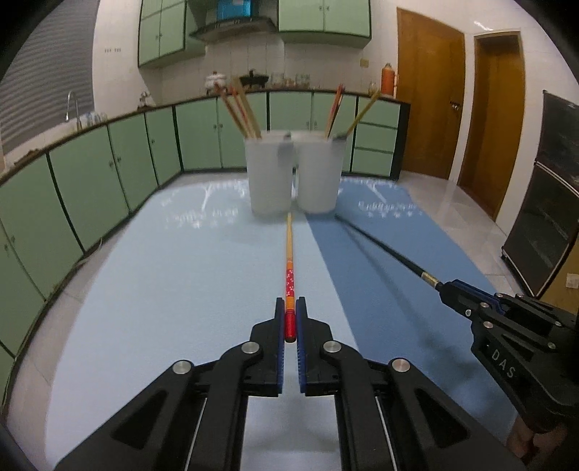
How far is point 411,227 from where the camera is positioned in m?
0.34

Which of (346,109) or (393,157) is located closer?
(346,109)

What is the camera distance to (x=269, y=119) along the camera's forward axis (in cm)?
167.2

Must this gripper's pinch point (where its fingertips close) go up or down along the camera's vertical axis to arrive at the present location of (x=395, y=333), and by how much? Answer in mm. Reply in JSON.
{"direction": "down", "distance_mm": 51}

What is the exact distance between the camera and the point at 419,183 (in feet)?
6.51

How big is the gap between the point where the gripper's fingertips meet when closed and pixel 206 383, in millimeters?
78

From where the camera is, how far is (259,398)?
0.14 metres

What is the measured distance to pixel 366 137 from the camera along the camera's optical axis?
5.451ft

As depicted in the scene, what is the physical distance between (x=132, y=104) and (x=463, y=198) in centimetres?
365.9

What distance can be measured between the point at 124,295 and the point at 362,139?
76.37 inches

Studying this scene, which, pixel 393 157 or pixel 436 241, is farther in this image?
pixel 393 157

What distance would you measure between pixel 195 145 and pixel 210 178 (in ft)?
1.32

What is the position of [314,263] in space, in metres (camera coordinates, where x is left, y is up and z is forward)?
(-0.030, -0.022, 0.268)

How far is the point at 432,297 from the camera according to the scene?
21.9 cm

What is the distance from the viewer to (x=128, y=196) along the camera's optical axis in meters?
1.30

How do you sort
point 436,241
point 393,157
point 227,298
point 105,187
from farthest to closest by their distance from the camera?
point 393,157, point 105,187, point 436,241, point 227,298

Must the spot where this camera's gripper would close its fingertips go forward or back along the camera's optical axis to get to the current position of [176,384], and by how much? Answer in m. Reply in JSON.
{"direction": "back", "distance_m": 0.080}

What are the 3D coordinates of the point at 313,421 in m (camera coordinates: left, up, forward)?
(-0.018, -0.131, 0.127)

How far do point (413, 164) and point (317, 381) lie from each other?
9.174 ft

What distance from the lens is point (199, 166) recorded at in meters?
2.02

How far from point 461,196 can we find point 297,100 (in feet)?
6.42

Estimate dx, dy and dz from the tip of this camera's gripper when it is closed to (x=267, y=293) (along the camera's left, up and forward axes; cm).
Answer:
(2.3, -1.5, 10.0)

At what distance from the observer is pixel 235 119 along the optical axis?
257mm

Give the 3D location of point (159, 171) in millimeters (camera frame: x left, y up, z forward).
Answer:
(1172, 674, 1671)

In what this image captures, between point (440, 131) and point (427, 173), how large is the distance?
56.5cm

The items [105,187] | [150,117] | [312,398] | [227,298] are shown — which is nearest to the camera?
[312,398]

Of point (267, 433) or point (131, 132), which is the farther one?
point (131, 132)
